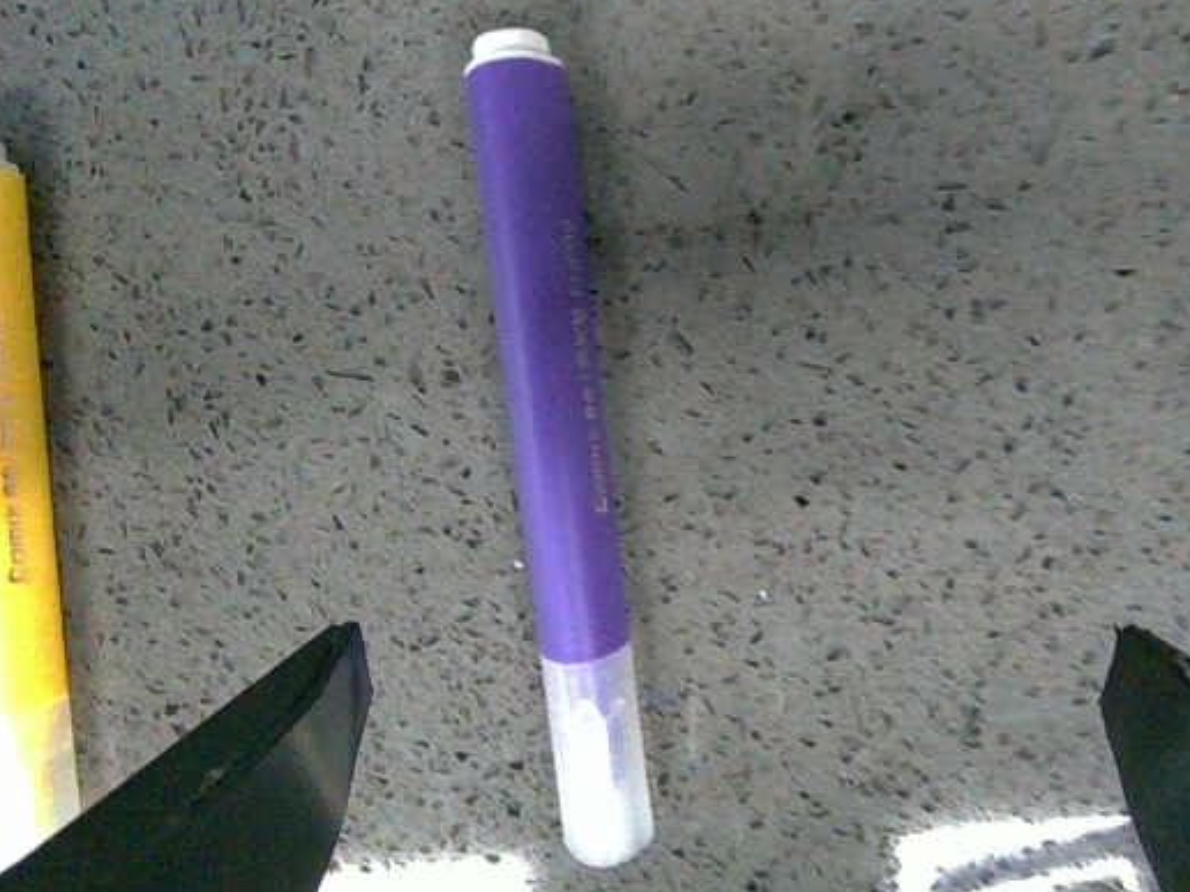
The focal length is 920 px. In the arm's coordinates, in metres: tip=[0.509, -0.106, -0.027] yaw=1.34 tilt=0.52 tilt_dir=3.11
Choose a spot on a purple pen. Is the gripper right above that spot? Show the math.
Purple pen: at (529, 169)
Spot straight below the gripper: (728, 594)
Error right in the picture ≈ -0.032 m
Error up in the picture ≈ 0.065 m
Picture right, in the arm's axes = (cos(yaw), sin(yaw)) = (cos(1.34), sin(1.34)) = (0.229, 0.973)
Picture up, in the arm's axes = (-sin(yaw), cos(yaw)) = (-0.973, 0.229)
Move = error right × picture right + error up × picture up = -0.032 × (0.229, 0.973) + 0.065 × (-0.973, 0.229) = (-0.071, -0.016) m
Goal = tip + move = (0.509, -0.106) + (-0.071, -0.016) = (0.438, -0.122) m
Distance to move = √((-0.071)² + (-0.016)²) = 0.073 m
Lined up (within 0.02 m)? 0.073 ≥ 0.02, so no
